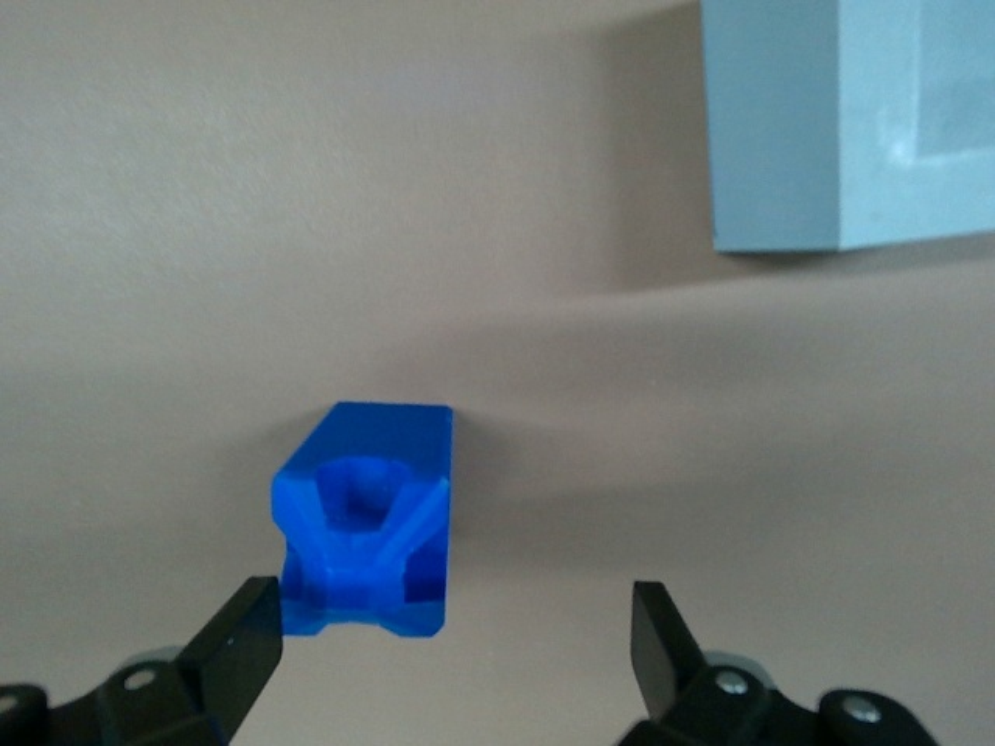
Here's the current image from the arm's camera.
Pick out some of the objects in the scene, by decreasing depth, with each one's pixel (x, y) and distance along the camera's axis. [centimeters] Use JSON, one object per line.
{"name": "blue plastic block", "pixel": [363, 507], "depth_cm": 15.7}
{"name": "blue plastic block", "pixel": [834, 123], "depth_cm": 14.8}

